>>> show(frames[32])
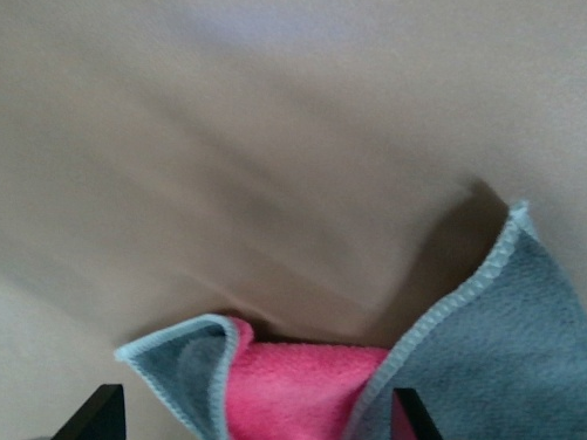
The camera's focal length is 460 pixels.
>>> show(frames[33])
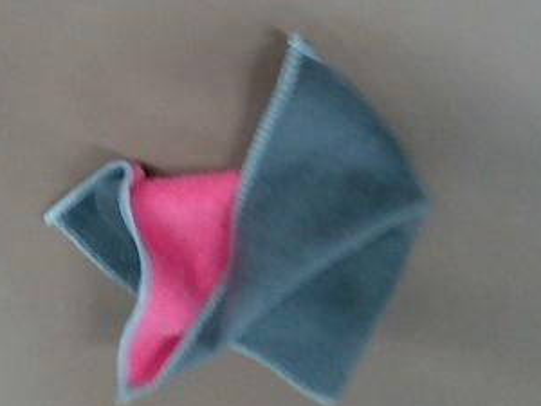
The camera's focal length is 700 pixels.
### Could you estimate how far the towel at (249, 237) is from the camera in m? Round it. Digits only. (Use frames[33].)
0.37

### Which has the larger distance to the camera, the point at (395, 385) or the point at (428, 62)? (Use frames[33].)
point at (395, 385)

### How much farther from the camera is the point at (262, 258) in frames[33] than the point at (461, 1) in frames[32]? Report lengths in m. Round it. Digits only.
0.24

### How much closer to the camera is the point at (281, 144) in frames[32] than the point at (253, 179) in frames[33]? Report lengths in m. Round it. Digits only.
0.21

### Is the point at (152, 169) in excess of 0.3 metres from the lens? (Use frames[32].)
Nope.

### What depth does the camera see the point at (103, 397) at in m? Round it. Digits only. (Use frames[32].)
0.13

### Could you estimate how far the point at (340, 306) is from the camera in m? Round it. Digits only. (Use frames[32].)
0.17

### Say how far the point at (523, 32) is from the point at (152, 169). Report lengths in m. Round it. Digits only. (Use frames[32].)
0.12

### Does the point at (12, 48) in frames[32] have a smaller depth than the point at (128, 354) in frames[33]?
Yep.

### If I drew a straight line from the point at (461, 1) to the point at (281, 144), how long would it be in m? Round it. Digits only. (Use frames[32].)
0.07

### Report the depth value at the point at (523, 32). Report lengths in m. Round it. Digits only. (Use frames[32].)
0.13

